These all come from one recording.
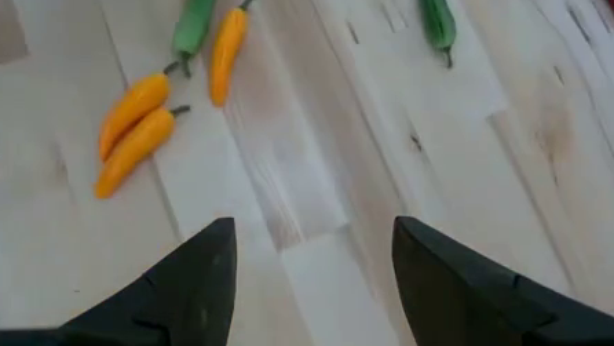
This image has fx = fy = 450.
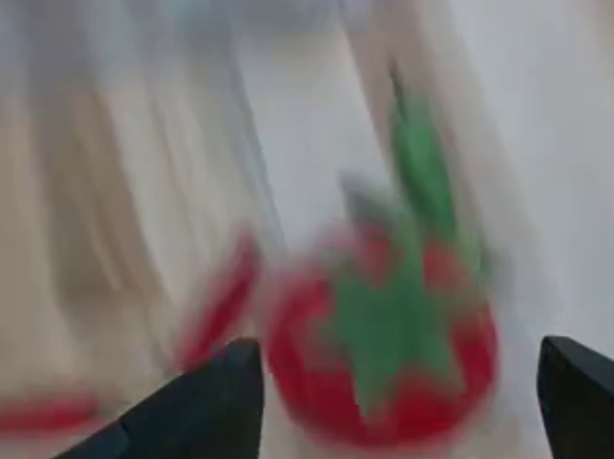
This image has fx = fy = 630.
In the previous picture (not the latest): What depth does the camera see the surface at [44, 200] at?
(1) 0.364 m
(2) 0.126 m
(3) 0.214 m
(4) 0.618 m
(3)
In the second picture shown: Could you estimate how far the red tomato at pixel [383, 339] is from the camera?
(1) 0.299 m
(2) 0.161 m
(2)
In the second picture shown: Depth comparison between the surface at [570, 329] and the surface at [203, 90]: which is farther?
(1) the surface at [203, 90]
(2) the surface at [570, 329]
(1)
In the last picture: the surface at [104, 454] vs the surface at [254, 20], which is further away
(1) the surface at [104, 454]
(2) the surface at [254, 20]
(2)
